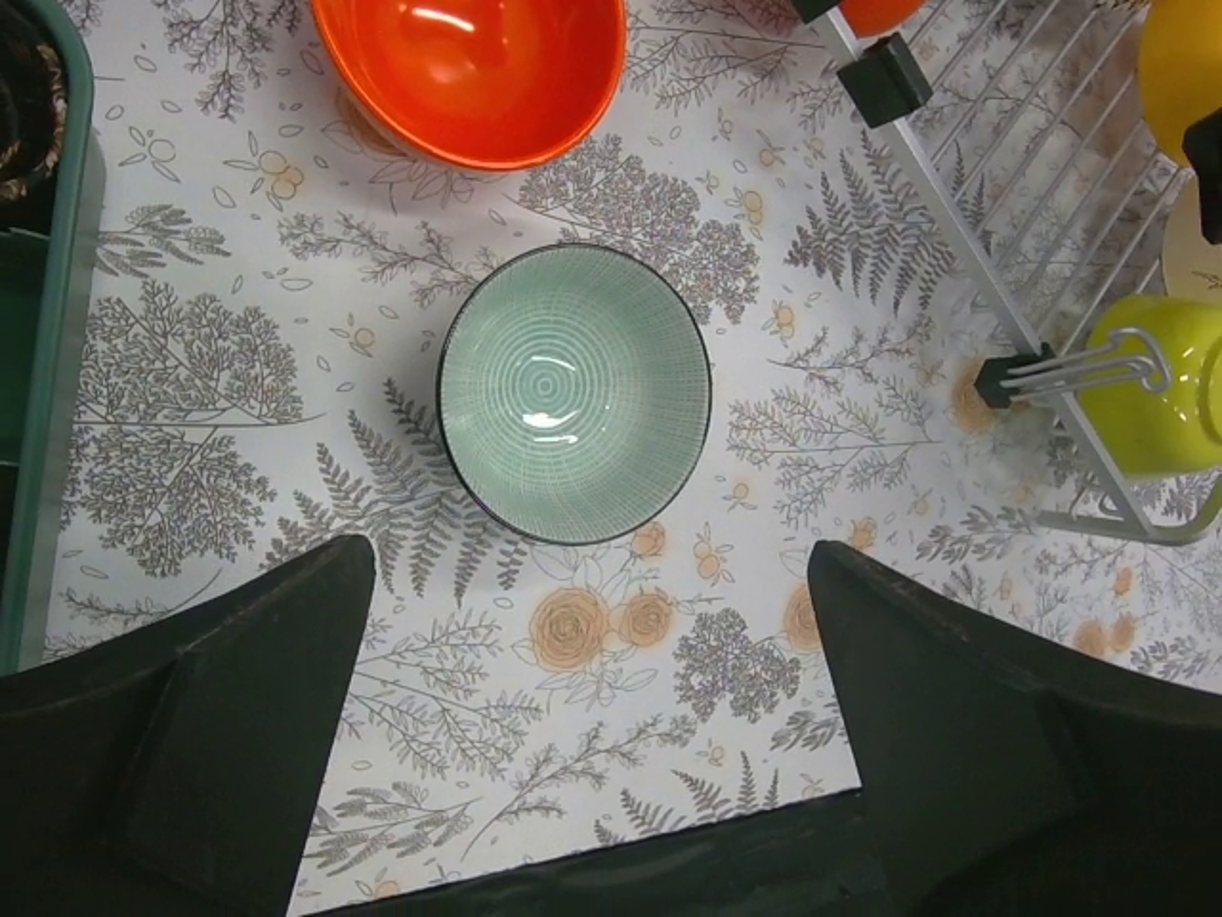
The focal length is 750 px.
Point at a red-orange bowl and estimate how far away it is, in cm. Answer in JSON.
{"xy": [485, 85], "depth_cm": 28.3}
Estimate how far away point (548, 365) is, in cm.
31.9
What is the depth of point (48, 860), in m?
0.065
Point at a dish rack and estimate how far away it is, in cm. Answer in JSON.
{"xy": [1054, 62], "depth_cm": 44.9}
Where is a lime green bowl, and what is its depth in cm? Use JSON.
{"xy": [575, 386], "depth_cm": 32.6}
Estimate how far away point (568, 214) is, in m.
0.332
